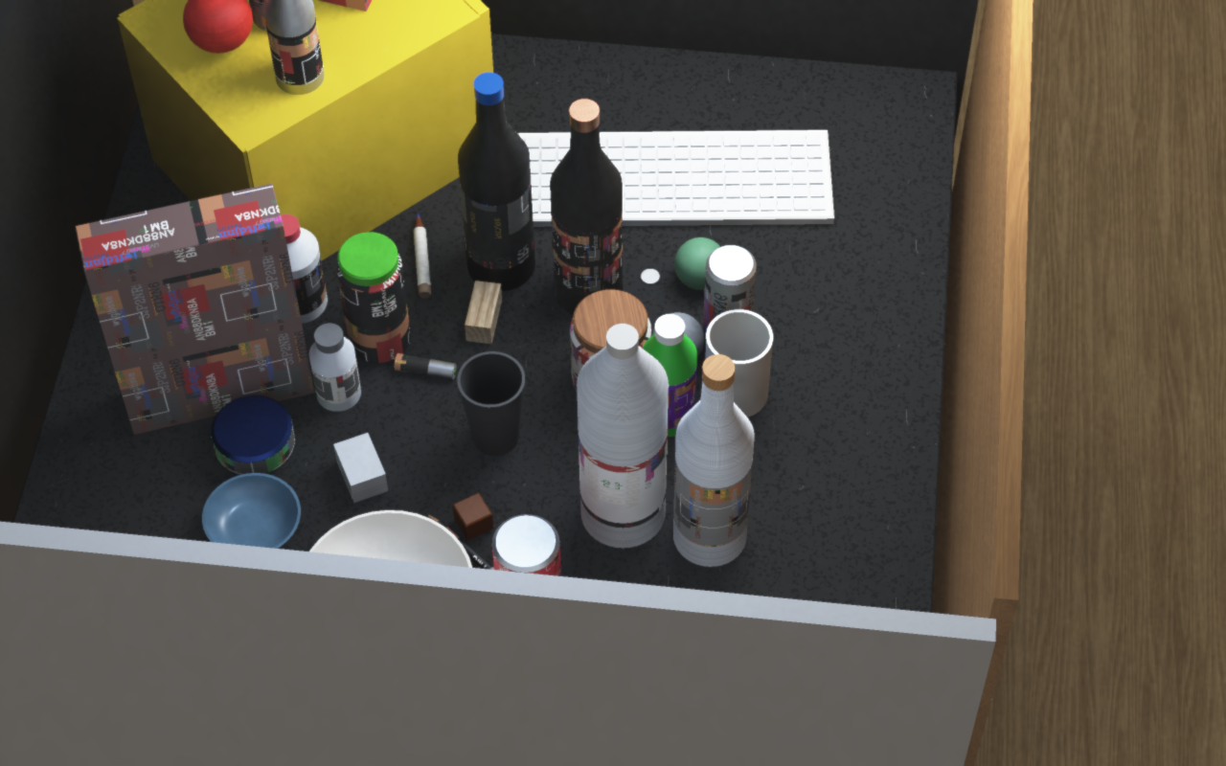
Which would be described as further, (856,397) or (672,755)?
(856,397)

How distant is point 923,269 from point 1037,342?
2.734ft

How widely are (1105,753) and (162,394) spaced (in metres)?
1.331

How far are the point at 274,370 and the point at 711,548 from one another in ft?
1.644

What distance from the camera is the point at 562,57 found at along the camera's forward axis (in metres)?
2.883

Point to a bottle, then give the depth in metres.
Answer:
(334, 369), 2.534 metres

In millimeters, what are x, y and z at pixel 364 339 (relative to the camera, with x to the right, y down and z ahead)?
(-266, -47, 2592)

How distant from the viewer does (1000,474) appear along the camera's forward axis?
2080 millimetres

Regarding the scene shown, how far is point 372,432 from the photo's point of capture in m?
2.581

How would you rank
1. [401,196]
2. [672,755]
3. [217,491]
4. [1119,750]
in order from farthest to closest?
[1119,750] > [401,196] > [217,491] > [672,755]

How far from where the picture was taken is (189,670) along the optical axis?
81.46 inches

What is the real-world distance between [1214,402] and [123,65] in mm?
1577

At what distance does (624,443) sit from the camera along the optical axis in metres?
2.337

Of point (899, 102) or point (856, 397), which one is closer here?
point (856, 397)

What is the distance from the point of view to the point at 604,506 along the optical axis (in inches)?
96.04

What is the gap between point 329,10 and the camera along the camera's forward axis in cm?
261.0

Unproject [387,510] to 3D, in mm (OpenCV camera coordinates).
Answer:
(-230, 130, 2475)

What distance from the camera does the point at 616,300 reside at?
2543 millimetres
